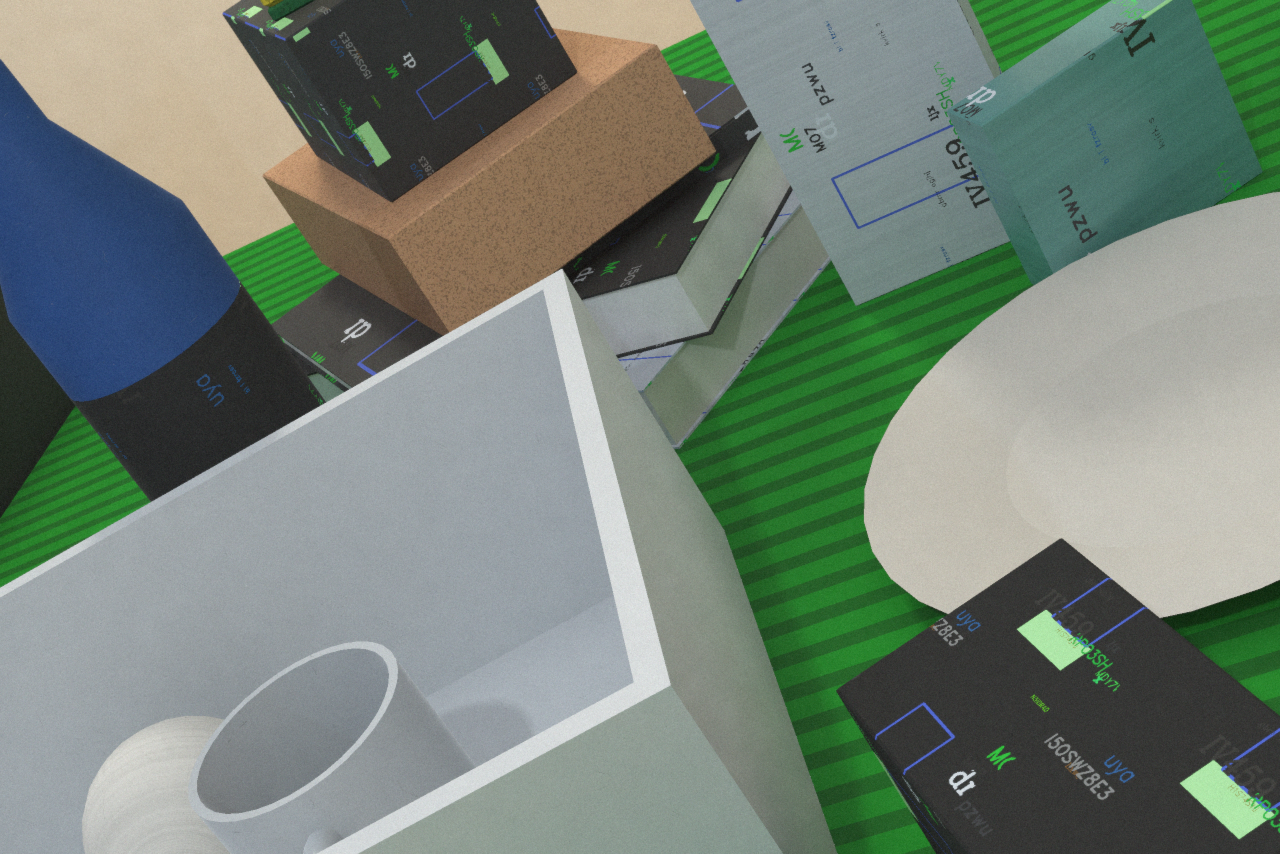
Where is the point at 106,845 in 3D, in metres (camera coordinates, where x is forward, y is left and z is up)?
(0.638, 0.172, -0.135)

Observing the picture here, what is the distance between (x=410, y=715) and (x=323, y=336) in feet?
1.153

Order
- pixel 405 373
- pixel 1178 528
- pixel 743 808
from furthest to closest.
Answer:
1. pixel 405 373
2. pixel 1178 528
3. pixel 743 808

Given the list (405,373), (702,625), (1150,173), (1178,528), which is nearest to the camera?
(702,625)

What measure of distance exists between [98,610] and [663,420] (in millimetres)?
231

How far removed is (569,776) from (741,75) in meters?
0.387

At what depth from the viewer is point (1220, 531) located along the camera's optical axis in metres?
0.573

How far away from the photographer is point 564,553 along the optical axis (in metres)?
0.710

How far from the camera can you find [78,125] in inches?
129.44

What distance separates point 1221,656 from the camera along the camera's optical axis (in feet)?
1.769

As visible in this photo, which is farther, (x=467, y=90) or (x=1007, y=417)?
(x=467, y=90)

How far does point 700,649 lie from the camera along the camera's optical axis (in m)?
0.511

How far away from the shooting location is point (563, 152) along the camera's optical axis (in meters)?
0.790

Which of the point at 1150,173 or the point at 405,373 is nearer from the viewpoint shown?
the point at 405,373

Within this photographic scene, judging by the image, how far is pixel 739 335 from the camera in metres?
0.821

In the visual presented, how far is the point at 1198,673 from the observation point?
1.393 ft

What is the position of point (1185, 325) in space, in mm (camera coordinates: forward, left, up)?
(672, -186, 35)

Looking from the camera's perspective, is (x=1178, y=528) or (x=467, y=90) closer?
(x=1178, y=528)

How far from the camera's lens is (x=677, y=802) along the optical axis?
453 millimetres

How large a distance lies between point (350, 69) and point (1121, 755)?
1.546ft

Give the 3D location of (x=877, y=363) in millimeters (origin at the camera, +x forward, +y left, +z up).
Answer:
(766, -92, 25)

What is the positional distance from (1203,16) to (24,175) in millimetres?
506

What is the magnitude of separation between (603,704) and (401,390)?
25.1 cm
